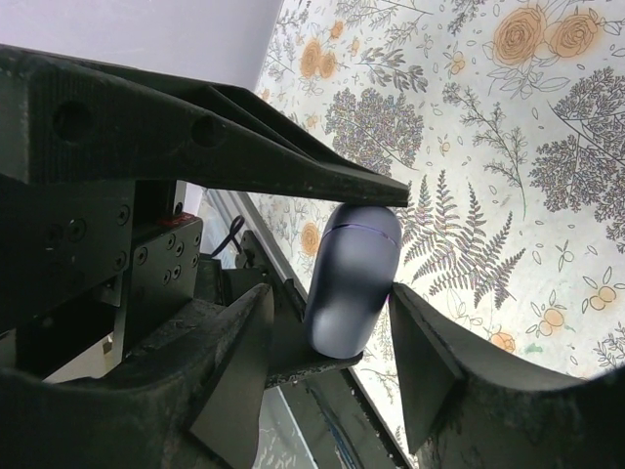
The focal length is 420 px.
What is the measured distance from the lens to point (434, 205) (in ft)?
1.171

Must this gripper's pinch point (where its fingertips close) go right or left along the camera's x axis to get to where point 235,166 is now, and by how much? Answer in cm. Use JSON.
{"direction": "left", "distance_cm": 2.7}

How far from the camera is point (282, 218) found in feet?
1.876

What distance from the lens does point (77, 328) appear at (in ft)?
0.471

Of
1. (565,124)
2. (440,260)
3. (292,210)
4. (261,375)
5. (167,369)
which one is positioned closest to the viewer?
(167,369)

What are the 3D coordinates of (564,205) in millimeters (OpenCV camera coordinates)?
(164, -19, 266)

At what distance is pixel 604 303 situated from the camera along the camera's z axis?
245 millimetres

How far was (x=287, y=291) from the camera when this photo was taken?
0.543 meters

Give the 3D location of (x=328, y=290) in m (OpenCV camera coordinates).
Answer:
(0.005, 0.019, 0.139)

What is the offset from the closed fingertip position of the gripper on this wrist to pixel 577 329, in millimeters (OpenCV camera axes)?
(162, 40, 108)

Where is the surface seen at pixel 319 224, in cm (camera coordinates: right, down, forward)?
(0.9, -1.2, 49.7)

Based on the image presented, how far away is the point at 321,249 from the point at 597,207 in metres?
0.204

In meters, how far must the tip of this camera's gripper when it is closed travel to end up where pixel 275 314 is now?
0.418

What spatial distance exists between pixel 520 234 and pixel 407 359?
220 millimetres

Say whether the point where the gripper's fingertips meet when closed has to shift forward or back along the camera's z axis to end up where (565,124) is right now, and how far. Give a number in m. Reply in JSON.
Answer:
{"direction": "forward", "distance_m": 0.117}

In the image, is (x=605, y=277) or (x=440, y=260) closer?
(x=605, y=277)

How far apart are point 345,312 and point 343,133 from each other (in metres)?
0.352

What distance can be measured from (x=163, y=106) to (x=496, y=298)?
0.280m

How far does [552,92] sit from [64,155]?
29.3cm

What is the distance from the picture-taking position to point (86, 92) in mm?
82

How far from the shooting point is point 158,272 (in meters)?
0.157

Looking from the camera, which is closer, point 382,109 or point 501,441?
point 501,441

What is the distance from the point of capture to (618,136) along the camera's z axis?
240mm

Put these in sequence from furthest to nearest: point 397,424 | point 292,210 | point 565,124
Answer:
point 292,210 > point 397,424 > point 565,124

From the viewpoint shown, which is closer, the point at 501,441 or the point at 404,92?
the point at 501,441

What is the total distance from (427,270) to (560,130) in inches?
5.89

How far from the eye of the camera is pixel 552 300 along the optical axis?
27.1 cm
